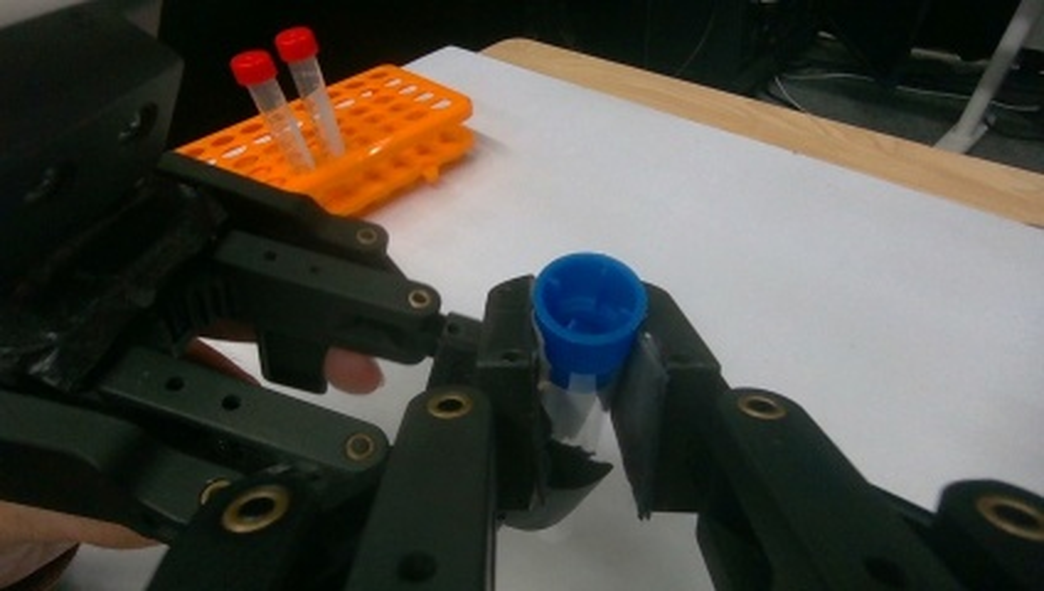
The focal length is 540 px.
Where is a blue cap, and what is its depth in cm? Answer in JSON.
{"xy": [589, 291], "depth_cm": 10.0}
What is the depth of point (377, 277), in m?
0.13
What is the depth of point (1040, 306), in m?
0.27
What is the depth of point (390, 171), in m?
0.38
